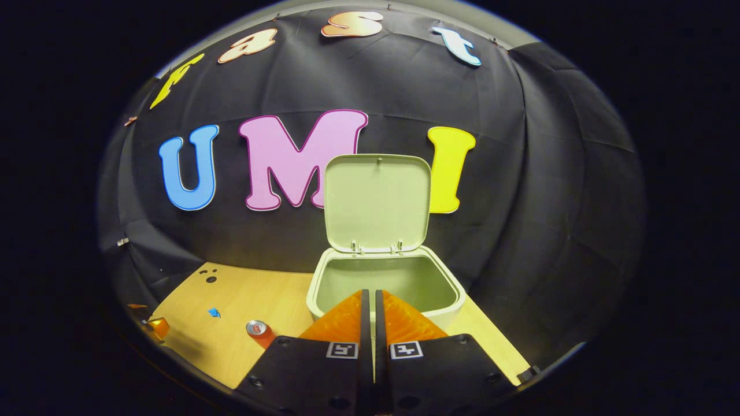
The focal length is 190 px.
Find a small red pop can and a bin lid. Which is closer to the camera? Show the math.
Small red pop can: at (261, 333), depth ≈ 25.7 cm
Bin lid: at (376, 184), depth ≈ 30.9 cm
Depths: 25.7 < 30.9
Answer: small red pop can
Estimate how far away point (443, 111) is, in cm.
41.2
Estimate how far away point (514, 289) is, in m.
0.50
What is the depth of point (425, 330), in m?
0.08
